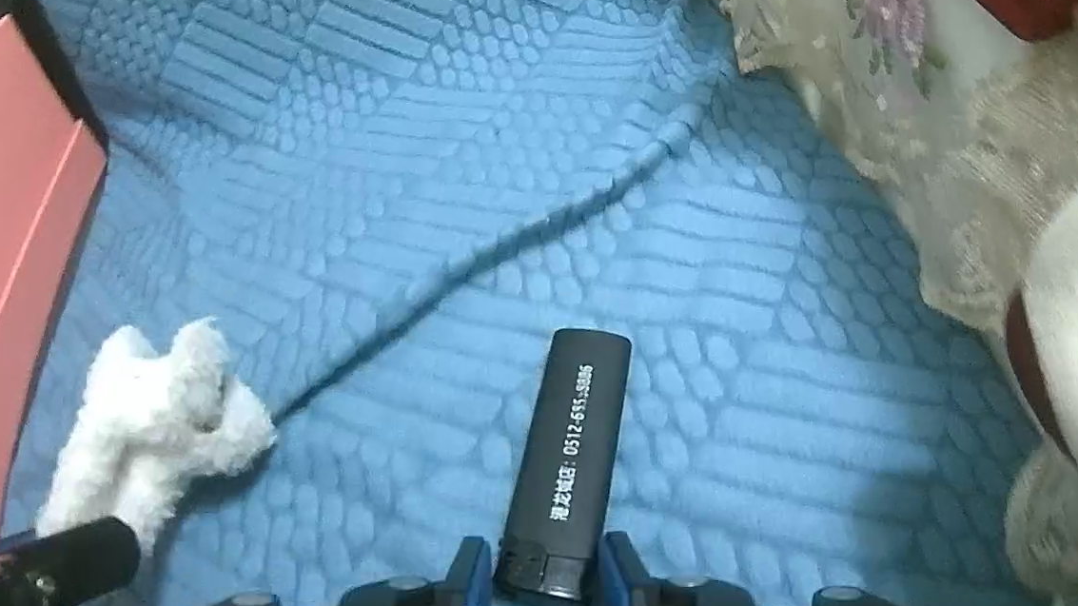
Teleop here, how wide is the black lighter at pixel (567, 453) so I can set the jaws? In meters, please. 0.024 meters
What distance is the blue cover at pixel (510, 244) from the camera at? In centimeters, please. 25.0 centimeters
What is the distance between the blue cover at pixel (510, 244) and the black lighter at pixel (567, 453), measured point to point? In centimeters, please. 9.8 centimeters
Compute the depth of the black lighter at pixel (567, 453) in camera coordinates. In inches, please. 7.1 inches
